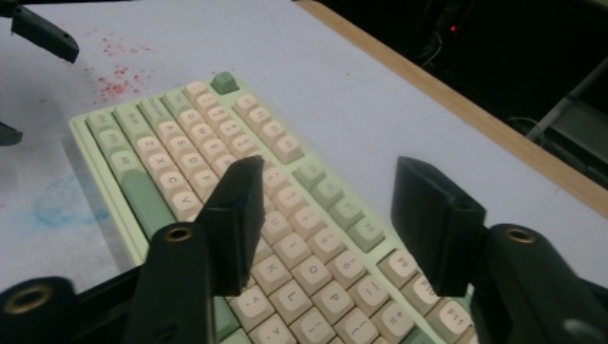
Has the keys seen at <200, 144> got more than 14 centimeters of space between it and the camera?
A) No
B) Yes
Answer: B) Yes
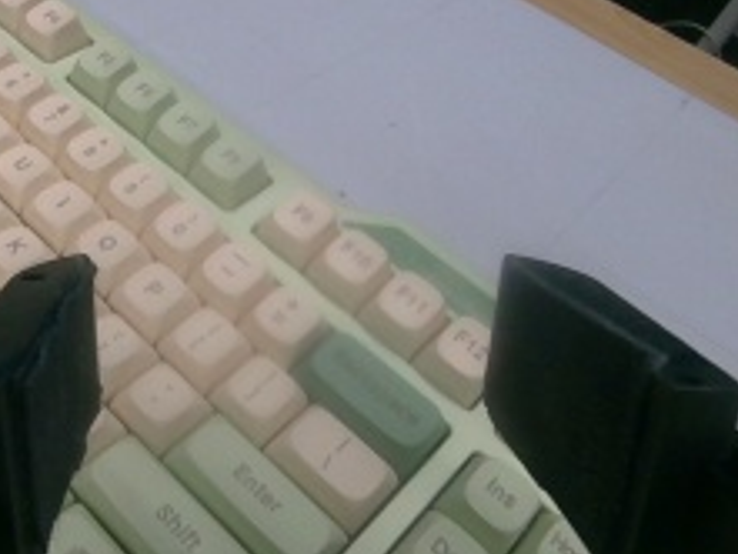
Has the Enter key seen at <265, 478> got more than 6.5 centimeters of space between it and the camera?
A) Yes
B) No
Answer: A) Yes
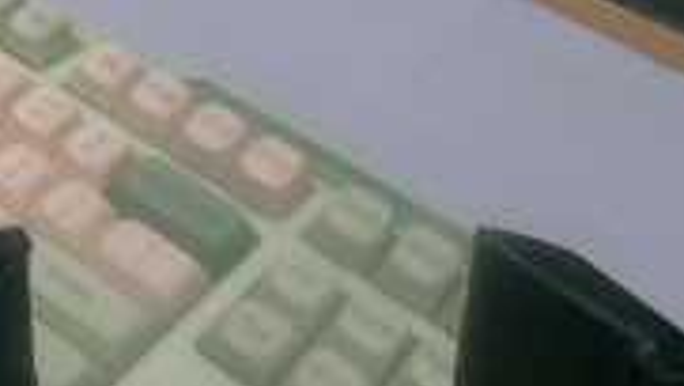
Has the point at <213, 39> got more than 70 centimeters of space between it and the camera?
A) Yes
B) No
Answer: B) No
